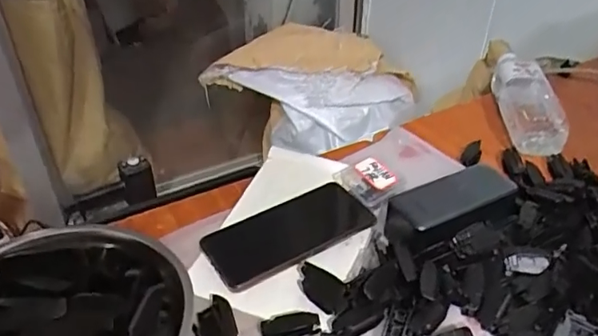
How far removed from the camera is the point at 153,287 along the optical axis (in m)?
0.404

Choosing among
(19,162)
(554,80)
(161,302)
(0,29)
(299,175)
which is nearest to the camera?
(161,302)

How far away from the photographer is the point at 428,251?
1.598 feet

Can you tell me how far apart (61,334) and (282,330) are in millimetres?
168

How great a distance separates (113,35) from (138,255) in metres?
2.190

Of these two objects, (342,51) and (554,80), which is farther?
(342,51)

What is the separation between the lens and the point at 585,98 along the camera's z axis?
78.2 cm

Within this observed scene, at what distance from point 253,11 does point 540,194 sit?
3.708ft

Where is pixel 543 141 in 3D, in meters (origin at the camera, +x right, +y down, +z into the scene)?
(0.289, -0.032, 0.618)

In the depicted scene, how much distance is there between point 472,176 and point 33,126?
1.084m

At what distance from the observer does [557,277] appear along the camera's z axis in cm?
45.3

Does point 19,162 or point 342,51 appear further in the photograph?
point 19,162

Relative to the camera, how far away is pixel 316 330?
1.433 feet

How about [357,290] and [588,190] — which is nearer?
[357,290]

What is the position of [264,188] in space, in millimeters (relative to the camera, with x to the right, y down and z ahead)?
(-37, 22, 559)

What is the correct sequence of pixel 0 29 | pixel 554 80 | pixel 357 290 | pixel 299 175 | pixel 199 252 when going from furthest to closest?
pixel 0 29 → pixel 554 80 → pixel 299 175 → pixel 199 252 → pixel 357 290

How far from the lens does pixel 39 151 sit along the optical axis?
124.2cm

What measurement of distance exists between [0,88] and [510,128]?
106.9cm

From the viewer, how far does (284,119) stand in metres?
1.241

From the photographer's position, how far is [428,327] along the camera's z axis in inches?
17.22

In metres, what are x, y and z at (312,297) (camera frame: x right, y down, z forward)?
(0.012, 0.115, 0.466)

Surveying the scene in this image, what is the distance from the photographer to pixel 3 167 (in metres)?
1.358

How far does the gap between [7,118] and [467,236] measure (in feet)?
3.721
